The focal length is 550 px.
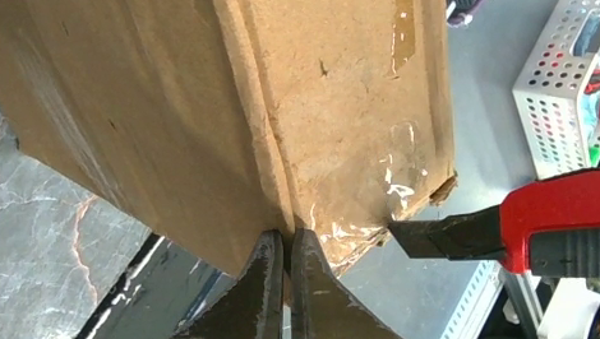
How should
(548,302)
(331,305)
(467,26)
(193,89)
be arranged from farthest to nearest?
1. (548,302)
2. (467,26)
3. (193,89)
4. (331,305)

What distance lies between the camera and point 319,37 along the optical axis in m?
0.122

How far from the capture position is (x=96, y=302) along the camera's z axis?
0.324 m

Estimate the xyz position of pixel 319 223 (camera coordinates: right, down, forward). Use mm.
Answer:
(5, 14, 138)

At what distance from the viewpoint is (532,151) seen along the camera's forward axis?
758mm

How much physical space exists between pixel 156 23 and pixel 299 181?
0.047 meters

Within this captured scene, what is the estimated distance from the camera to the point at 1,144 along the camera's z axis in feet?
0.862

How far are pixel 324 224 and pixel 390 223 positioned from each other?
29 millimetres

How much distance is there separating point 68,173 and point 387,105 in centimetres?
15.0

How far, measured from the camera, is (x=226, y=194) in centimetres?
13.9

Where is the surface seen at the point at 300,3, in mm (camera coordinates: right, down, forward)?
(0, -35, 116)

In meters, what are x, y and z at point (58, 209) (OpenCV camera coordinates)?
(-0.129, 0.021, 0.292)

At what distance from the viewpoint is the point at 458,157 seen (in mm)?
618

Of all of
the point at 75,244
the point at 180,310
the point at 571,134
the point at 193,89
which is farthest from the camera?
the point at 571,134

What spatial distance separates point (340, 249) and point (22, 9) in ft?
0.396

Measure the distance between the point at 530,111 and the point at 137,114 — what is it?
633 mm

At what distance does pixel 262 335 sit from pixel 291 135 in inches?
2.17

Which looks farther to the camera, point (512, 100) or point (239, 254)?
point (512, 100)

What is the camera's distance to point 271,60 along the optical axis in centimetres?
11.4

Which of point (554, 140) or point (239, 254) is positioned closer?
point (239, 254)

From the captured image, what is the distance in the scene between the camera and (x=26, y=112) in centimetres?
22.6

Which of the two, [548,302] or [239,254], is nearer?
[239,254]

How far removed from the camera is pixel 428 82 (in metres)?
0.155
